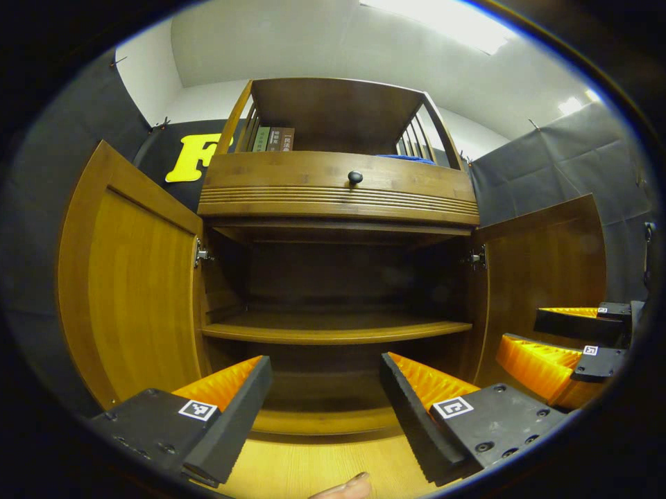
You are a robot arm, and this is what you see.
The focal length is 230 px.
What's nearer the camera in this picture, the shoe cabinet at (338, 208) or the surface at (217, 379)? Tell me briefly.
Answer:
The surface at (217, 379) is nearer the lens.
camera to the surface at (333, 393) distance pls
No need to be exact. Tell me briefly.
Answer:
The camera is 0.54 m from the surface at (333, 393).
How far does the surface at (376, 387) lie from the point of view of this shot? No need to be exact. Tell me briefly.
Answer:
I'd say 0.57 m.
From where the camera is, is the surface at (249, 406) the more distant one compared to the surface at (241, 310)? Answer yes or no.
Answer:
no
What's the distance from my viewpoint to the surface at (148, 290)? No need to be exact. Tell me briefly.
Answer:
The depth is 0.18 m.
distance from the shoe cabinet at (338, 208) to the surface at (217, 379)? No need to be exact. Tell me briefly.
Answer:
Somewhere around 0.33 m.
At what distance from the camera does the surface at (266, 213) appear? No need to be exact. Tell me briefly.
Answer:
The surface at (266, 213) sits about 0.36 m away.
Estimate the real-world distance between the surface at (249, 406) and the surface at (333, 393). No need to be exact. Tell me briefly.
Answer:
Just about 0.60 m.
